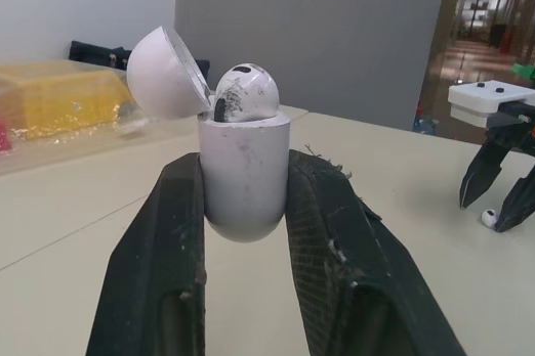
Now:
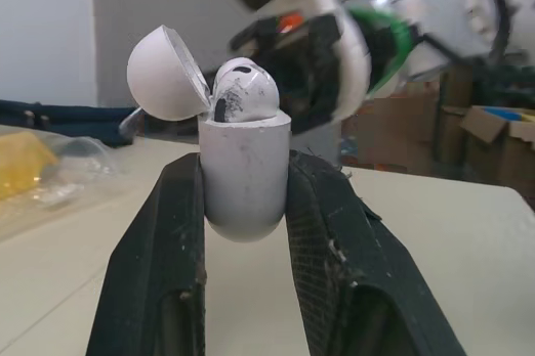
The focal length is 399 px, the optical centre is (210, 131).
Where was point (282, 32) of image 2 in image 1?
moved
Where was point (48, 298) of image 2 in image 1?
[120, 202]
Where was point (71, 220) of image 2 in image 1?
[142, 147]
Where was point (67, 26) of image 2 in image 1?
out of view
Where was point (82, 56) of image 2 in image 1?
[165, 5]
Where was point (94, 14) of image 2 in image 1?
out of view
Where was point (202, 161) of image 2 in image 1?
on the gripper
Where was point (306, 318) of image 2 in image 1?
on the gripper
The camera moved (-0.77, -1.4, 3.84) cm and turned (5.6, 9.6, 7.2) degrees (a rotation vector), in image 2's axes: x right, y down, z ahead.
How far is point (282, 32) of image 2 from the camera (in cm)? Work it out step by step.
Same point in image 1: it moved, so can't triangulate
Depth by eye ~ 20.3 cm
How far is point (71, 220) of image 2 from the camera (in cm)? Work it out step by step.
Same point in image 1: (142, 147)
Lens distortion: small
With the camera's turn undone = (142, 147) rotated by (-5.6, -9.6, -7.2) degrees = (75, 201)
Parallax in y = 201 - 220 = -19 px
Pixels from centre = 201 - 131 = 70 px
Depth = (focal length * move down - pixels from centre * move ahead) / parallax = (399 * (-1.4) - 70 * 3.84) / (-19) = (-558.6 - 268.8) / (-19) = -827.4 / (-19) = 43.5 cm
